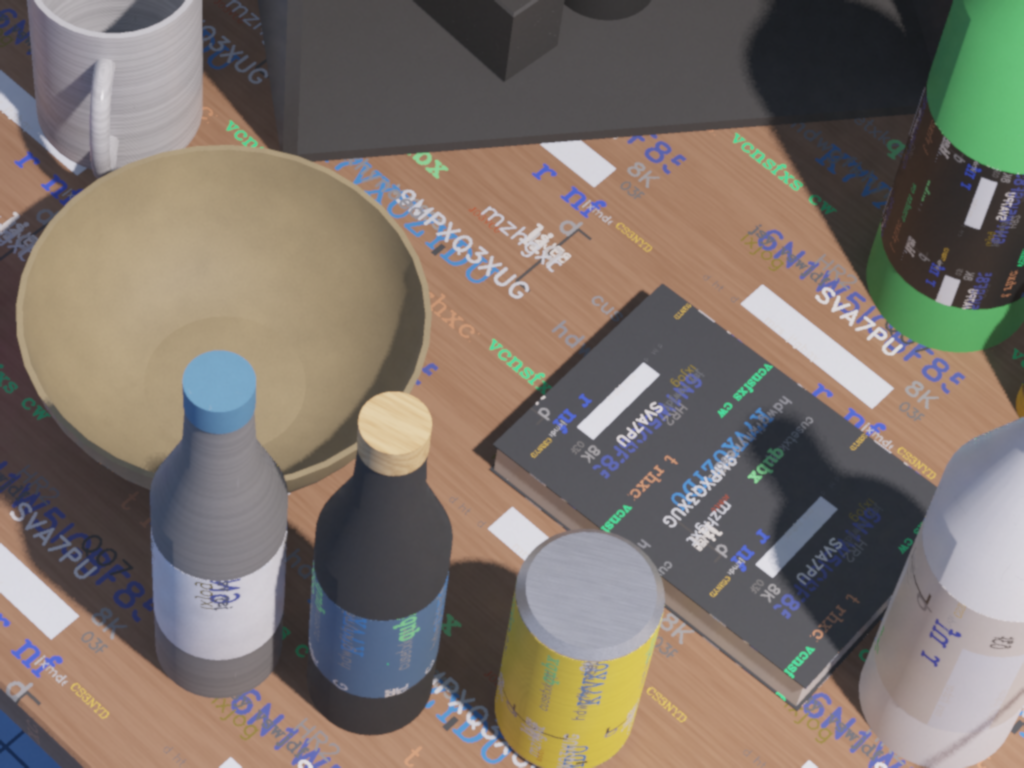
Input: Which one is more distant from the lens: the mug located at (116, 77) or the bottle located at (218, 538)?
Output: the mug
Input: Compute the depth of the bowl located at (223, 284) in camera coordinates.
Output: approx. 4.9 feet
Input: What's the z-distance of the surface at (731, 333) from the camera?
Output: approx. 4.9 feet
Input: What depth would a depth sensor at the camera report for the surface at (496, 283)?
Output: approx. 5.0 feet
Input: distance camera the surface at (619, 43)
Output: approx. 5.2 feet
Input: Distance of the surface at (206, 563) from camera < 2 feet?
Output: no
